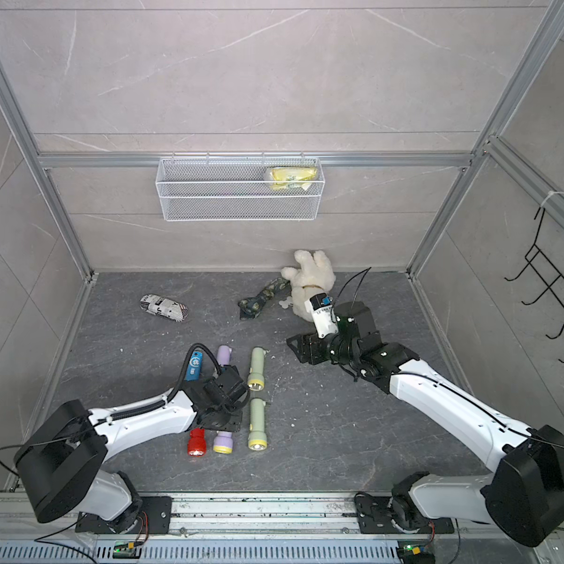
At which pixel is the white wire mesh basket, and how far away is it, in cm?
(263, 190), 91.3 cm
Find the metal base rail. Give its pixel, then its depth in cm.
(208, 528), 74.4 cm
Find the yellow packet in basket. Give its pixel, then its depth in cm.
(285, 177), 86.3 cm
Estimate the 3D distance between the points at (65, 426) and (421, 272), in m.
1.238
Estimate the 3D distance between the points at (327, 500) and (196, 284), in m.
0.743
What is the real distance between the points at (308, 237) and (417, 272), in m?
0.443
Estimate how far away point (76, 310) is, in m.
1.191
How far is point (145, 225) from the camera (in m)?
1.115
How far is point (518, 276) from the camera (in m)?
0.826
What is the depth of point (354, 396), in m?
0.932
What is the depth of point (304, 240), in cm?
117.0
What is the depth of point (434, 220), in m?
1.100
